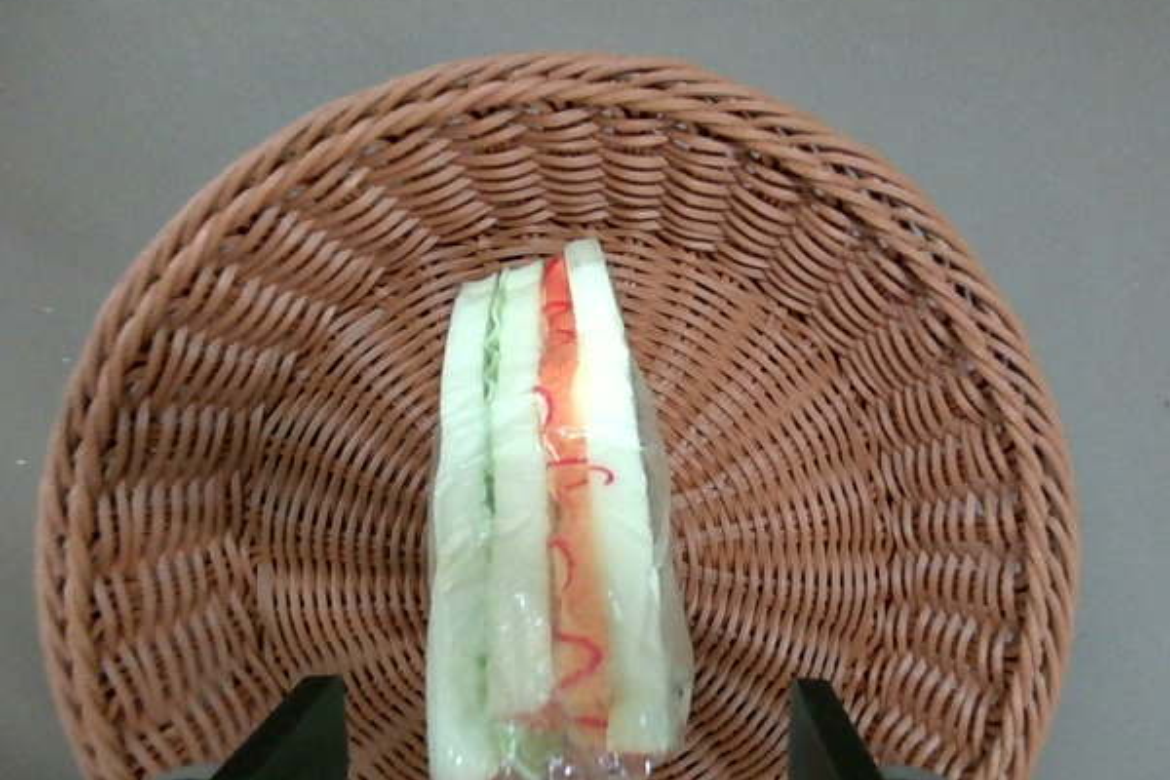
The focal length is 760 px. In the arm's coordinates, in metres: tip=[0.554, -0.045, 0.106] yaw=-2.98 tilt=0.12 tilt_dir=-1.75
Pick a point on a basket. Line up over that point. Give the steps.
Basket: pixel (880, 418)
Going straight down, the gripper lands at: (573, 691)
Error right in the picture ≈ 0.100 m
Error up in the picture ≈ 0.057 m
Picture right, in the arm's axes = (cos(yaw), sin(yaw)) = (cos(-2.98), sin(-2.98)) = (-0.987, -0.161)
Picture up, in the arm's axes = (-sin(yaw), cos(yaw)) = (0.161, -0.987)
Move = error right · picture right + error up · picture up = 0.100 · (-0.987, -0.161) + 0.057 · (0.161, -0.987) = (-0.090, -0.072) m
Goal = tip + move = (0.554, -0.045) + (-0.090, -0.072) = (0.464, -0.117) m
Length of the move = √((-0.090)² + (-0.072)²) = 0.115 m
Lined up already (within 0.02 m)? 0.115 ≥ 0.02, so no
